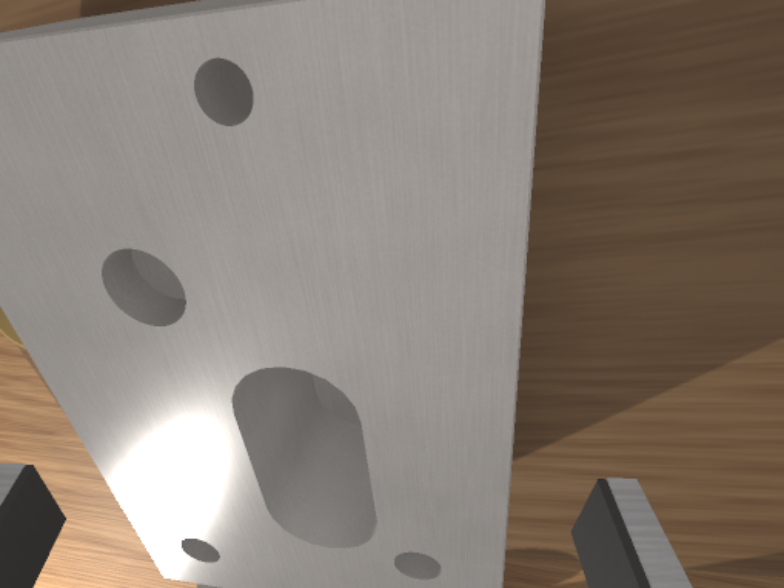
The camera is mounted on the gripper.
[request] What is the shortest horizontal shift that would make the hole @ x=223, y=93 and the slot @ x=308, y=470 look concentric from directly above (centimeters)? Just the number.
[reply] 10.2
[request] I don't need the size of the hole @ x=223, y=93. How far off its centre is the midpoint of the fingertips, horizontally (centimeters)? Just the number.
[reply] 7.3
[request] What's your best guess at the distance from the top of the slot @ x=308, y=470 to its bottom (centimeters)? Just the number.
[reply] 5.7
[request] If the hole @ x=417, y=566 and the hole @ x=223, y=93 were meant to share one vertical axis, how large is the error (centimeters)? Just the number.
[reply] 14.7
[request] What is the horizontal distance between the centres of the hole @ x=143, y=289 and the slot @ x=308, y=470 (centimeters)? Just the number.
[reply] 6.8
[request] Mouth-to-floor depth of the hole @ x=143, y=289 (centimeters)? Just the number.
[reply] 1.3
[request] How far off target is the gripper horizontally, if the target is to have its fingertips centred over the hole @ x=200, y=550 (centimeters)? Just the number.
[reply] 10.8
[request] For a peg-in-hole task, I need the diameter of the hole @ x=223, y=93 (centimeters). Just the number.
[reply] 1.1
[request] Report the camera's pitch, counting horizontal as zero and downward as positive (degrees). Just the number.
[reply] 57
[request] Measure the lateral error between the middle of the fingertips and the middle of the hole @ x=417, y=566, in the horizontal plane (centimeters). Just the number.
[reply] 7.4
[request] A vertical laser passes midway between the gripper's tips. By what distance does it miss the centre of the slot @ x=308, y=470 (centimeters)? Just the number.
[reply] 3.5
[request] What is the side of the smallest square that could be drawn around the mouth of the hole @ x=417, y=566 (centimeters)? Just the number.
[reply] 1.5
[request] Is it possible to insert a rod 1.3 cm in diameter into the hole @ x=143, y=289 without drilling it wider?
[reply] Yes
